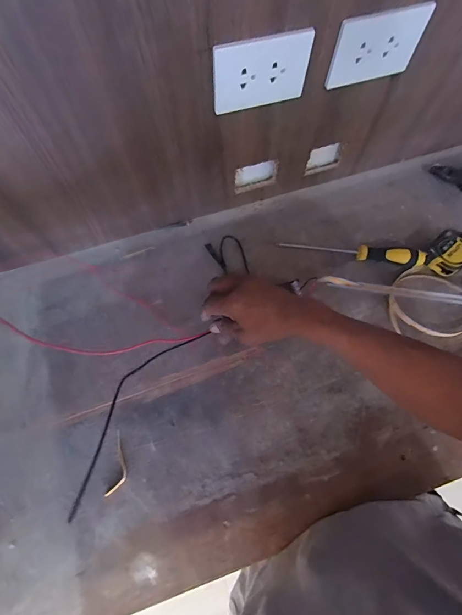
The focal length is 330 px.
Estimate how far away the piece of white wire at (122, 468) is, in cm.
46.6
